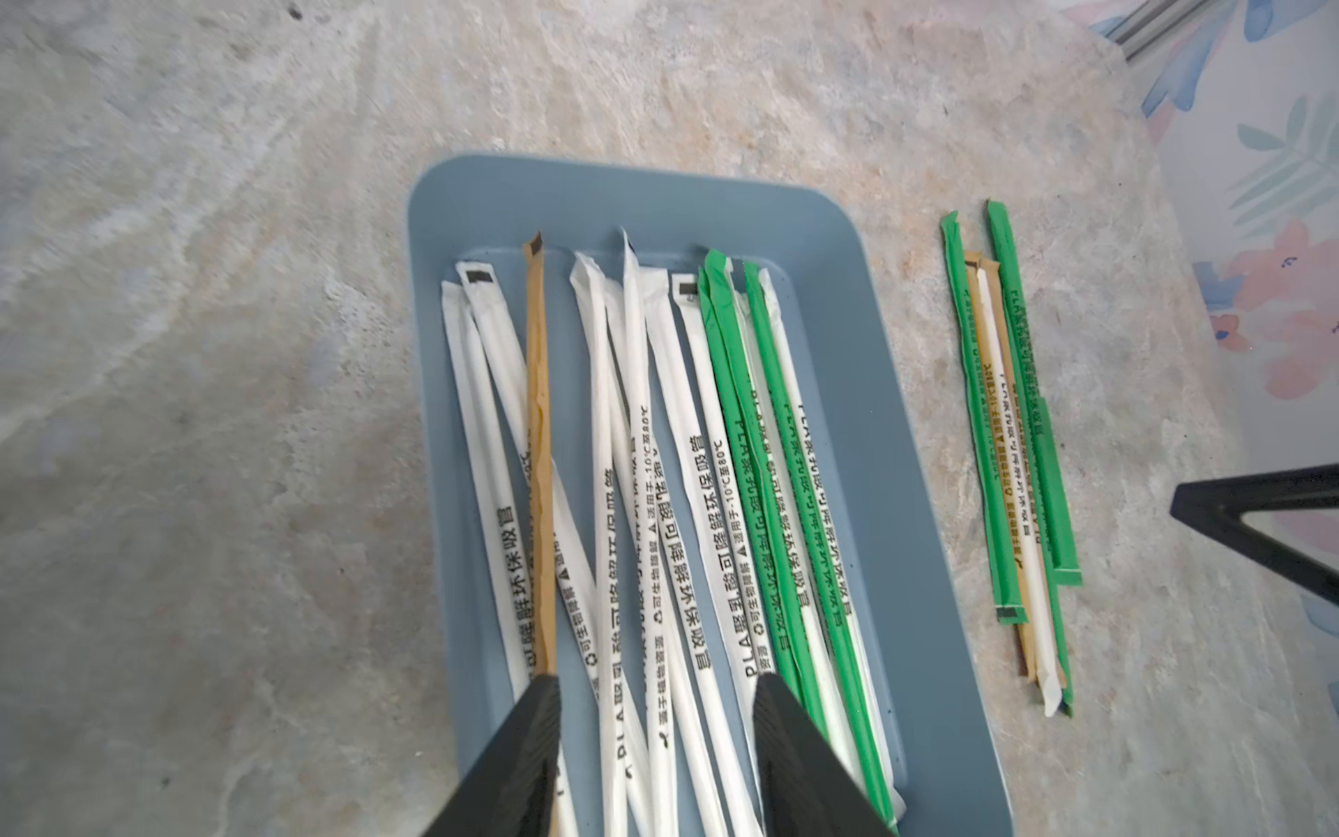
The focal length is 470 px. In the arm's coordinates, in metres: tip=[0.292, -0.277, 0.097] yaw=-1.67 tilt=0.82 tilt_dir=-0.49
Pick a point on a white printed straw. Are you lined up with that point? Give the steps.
White printed straw: at (509, 573)
Where the gripper would land, going straight down: (583, 639)
Error right in the image ~ -0.025 m
Error up in the image ~ 0.020 m
Image right, in the arm's axes = (cos(yaw), sin(yaw)) = (cos(-1.67), sin(-1.67)) = (-0.099, -0.995)
Image up, in the arm's axes = (-sin(yaw), cos(yaw)) = (0.995, -0.099)
Move = error right * image right + error up * image up = -0.025 * (-0.099, -0.995) + 0.020 * (0.995, -0.099) = (0.022, 0.023) m
New position = tip + move = (0.292, -0.277) + (0.022, 0.023) = (0.314, -0.254) m
Length of the move = sqrt(0.022**2 + 0.023**2) = 0.032 m
Lined up (within 0.02 m)? 0.032 >= 0.02, so no
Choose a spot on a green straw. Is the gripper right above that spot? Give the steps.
Green straw: at (811, 518)
Where the gripper would land, going straight down: (583, 639)
Error right in the image ~ 0.093 m
Error up in the image ~ 0.040 m
Image right, in the arm's axes = (cos(yaw), sin(yaw)) = (cos(-1.67), sin(-1.67)) = (-0.099, -0.995)
Image up, in the arm's axes = (-sin(yaw), cos(yaw)) = (0.995, -0.099)
Move = error right * image right + error up * image up = 0.093 * (-0.099, -0.995) + 0.040 * (0.995, -0.099) = (0.031, -0.096) m
New position = tip + move = (0.292, -0.277) + (0.031, -0.096) = (0.323, -0.373) m
Length of the move = sqrt(0.031**2 + (-0.096)**2) = 0.101 m
Lined up (within 0.02 m)? 0.101 >= 0.02, so no
